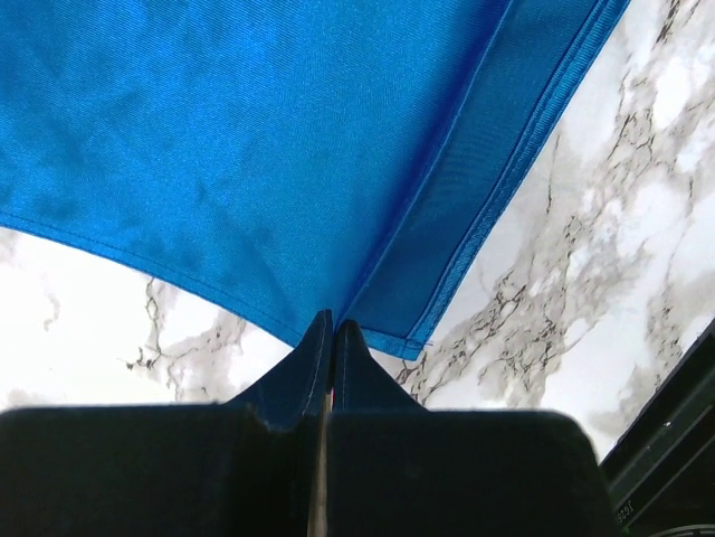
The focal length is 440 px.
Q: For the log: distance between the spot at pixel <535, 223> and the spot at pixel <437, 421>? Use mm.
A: 131 millimeters
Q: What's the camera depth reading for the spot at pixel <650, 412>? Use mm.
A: 183 millimeters
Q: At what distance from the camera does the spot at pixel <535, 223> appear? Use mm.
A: 149 millimeters
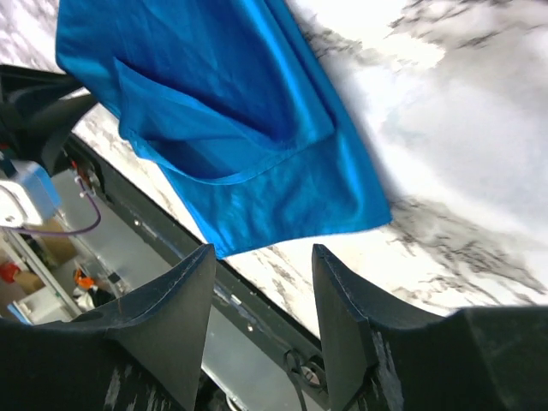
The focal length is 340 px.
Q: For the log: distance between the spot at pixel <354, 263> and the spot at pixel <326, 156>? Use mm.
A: 87 millimeters
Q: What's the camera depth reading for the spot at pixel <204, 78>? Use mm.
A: 216 millimeters
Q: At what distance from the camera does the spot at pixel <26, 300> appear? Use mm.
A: 2029 millimeters
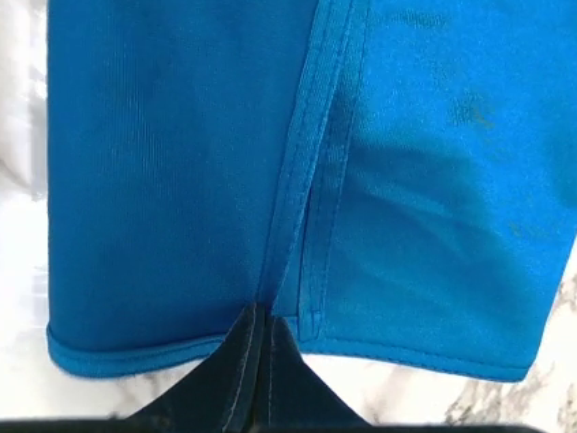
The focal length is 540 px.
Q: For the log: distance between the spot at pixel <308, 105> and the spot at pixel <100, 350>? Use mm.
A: 87 millimeters
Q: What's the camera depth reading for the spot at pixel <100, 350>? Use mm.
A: 143 millimeters
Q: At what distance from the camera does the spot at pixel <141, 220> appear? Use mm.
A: 138 millimeters
